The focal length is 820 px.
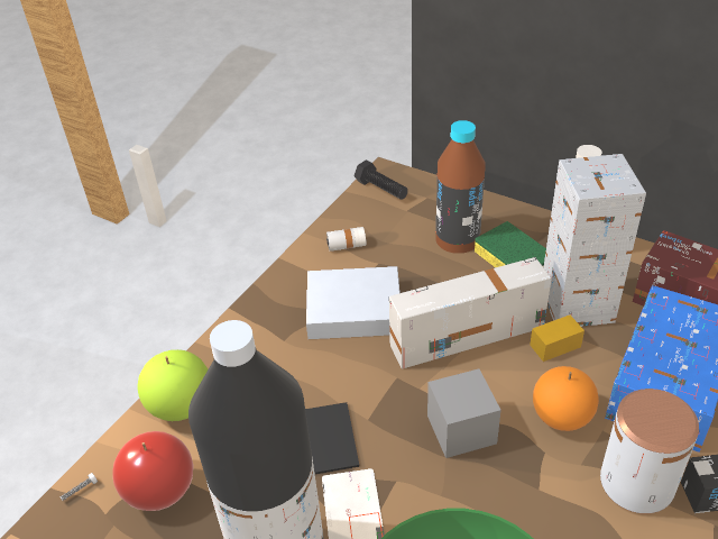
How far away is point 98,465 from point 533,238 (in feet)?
2.031

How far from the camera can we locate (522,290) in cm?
93.2

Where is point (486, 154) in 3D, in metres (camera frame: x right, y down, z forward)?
(0.207, -0.187, 1.325)

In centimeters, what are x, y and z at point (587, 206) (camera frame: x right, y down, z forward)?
(24.2, -6.7, 86.2)

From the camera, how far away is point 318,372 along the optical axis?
0.957 meters

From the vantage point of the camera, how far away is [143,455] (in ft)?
2.614

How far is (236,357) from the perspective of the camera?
57.2 cm

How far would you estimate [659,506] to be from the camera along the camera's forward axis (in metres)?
0.792

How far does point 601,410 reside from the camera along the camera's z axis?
89.7 cm

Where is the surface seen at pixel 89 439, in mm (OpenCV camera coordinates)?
(-642, 405, 1977)

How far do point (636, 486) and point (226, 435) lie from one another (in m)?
0.410

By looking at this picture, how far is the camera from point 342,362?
966 millimetres

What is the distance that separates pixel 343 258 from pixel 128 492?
0.433 meters

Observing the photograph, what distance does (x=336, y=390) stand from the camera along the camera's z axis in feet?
3.070

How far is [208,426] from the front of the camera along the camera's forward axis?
1.973ft

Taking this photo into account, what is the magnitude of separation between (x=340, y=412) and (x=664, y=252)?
43.6 centimetres

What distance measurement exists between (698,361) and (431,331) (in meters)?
0.288
